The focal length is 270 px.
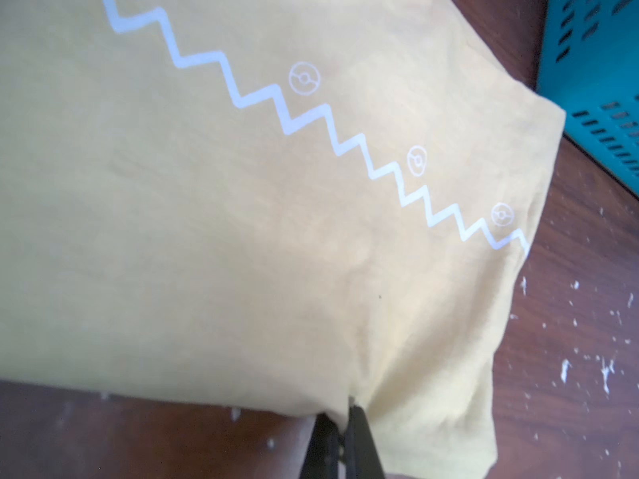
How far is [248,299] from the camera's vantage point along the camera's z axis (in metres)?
0.090

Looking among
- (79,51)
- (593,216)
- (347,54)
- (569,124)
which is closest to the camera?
(79,51)

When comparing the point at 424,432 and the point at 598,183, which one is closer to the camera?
the point at 424,432

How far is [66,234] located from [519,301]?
206mm

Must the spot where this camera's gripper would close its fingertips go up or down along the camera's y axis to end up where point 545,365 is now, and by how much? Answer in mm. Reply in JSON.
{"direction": "down", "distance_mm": 23}

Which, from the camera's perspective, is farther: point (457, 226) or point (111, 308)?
point (457, 226)

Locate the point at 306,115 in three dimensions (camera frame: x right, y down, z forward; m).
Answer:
(-0.005, -0.043, 0.101)

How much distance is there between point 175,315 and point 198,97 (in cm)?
6.5

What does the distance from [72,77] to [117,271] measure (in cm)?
5.2

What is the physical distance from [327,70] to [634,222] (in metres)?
0.296

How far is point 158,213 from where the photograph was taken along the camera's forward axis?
0.287ft

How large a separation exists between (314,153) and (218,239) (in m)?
0.044

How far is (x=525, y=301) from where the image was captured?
152 mm

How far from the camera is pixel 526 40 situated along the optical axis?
161 millimetres

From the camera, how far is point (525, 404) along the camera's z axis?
14.9cm

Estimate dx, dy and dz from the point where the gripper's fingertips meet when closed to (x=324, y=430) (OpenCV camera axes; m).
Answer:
(-0.007, -0.002, -0.019)

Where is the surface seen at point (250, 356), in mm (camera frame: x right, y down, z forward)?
(-22, 36, 89)

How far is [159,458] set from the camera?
8.8cm

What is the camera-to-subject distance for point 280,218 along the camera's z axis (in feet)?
0.312

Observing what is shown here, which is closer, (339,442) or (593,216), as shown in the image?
(339,442)

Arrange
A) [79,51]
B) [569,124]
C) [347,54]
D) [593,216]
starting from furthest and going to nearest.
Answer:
[593,216] > [569,124] > [347,54] > [79,51]

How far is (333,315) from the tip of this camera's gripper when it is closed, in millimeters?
27

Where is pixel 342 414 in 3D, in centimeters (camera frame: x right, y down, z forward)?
(0.8, 5.5, 8.9)

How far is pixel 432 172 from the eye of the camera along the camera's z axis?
0.116m

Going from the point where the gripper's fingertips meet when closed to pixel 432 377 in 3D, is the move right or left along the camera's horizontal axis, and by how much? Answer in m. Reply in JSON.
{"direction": "right", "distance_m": 0.039}

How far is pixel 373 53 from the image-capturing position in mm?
106

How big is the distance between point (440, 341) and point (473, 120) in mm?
99
